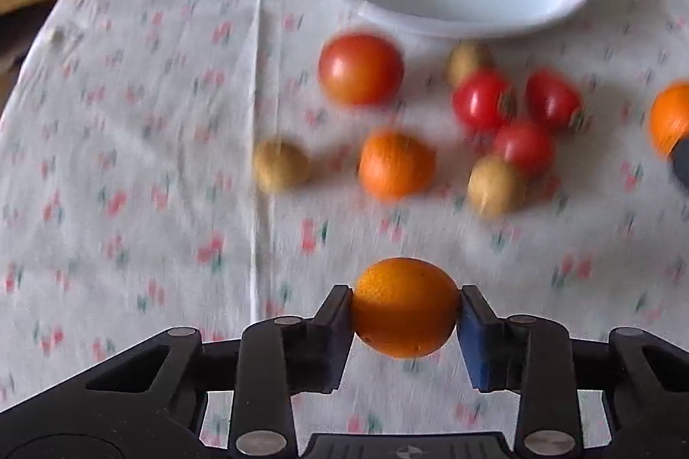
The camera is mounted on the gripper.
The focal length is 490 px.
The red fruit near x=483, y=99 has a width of 0.030 meters.
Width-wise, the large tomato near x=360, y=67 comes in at 0.042 meters.
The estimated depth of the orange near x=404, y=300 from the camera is 0.137 meters.
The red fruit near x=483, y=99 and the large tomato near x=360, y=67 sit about 0.060 meters from each other.
